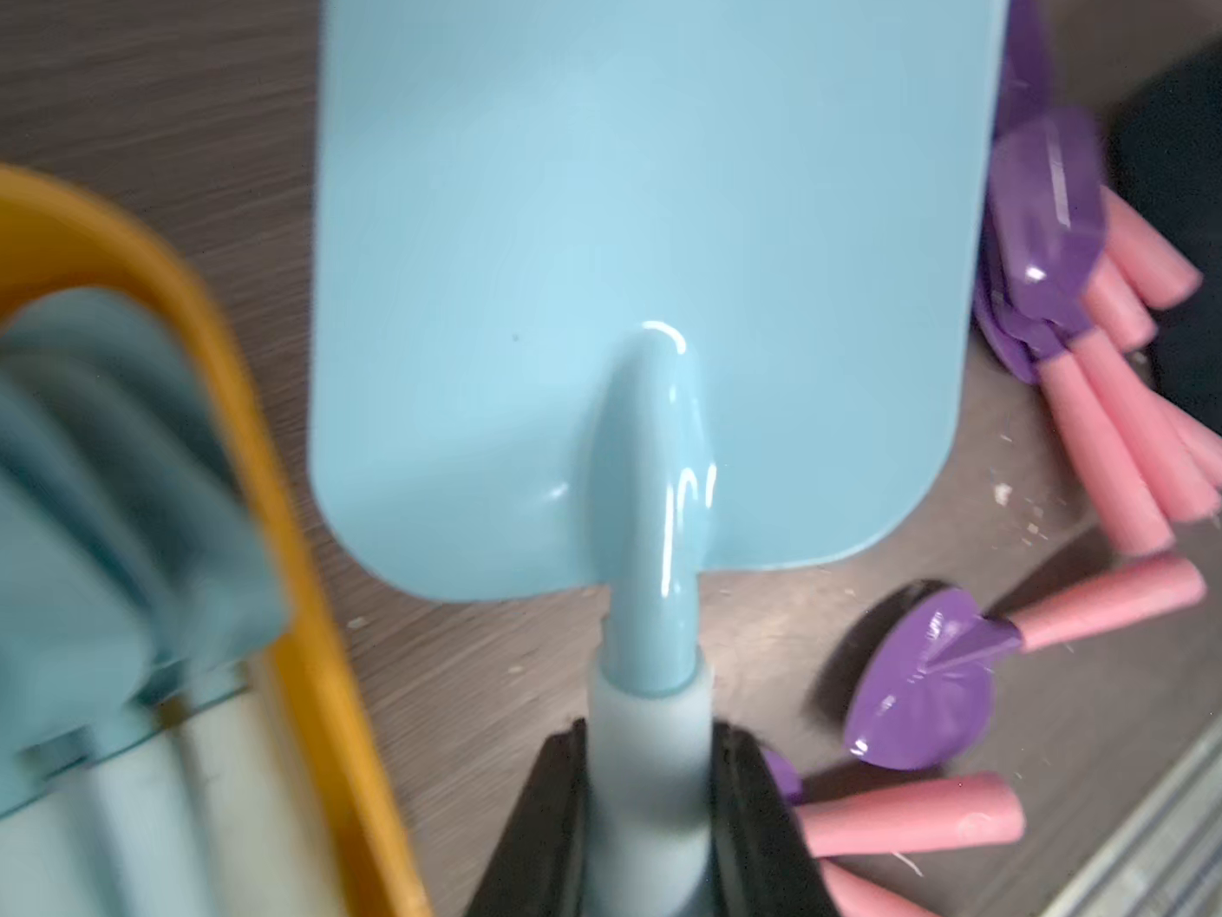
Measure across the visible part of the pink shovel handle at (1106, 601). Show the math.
Physical size ≈ 9.8 cm
Edge pixels: (1019, 630), (1198, 572)
Apparent size = √((1198 − 1019)² + (630 − 572)²) = 188 px
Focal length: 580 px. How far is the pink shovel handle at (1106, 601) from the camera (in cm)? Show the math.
Depth = focal length × physical size ÷ apparent size = 580 × 9.8 ÷ 188 = 30.2 cm
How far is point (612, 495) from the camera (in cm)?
7.4
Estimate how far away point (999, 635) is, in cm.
28.6
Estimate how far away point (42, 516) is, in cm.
13.0
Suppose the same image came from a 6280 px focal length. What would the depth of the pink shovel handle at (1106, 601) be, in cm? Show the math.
Depth = focal length × physical size ÷ apparent size = 6280 × 9.8 ÷ 188 = 327.4 cm
